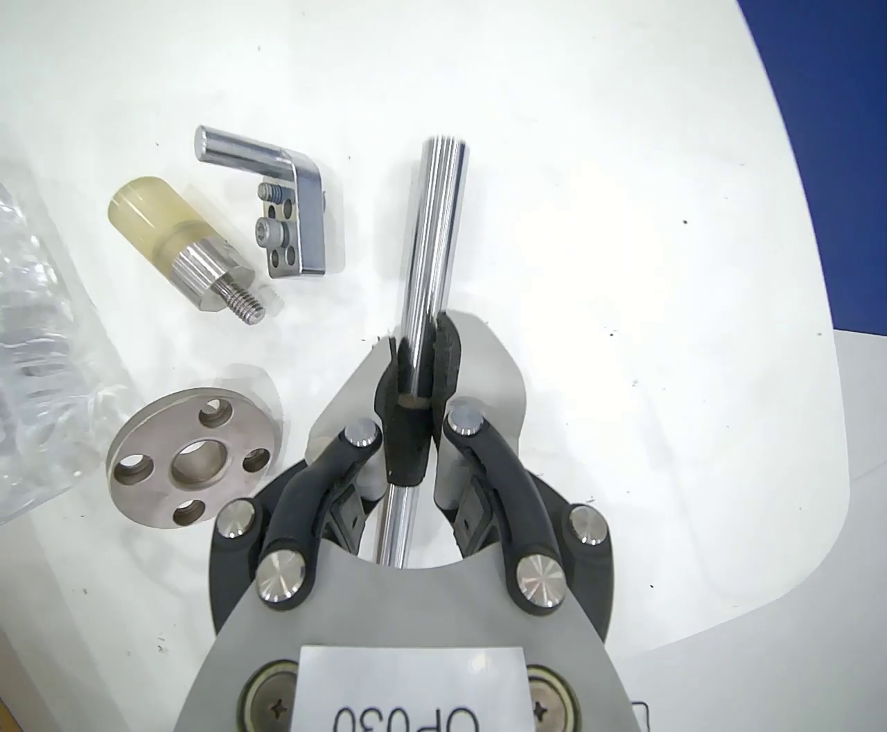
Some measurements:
A ruler laid along the yellowish cap would read about 6.4 cm.
Of the polished steel rod and the round steel flange, the more distant from the viewpoint is the round steel flange.
The yellowish cap lies at roughly 11.4 cm from the camera.
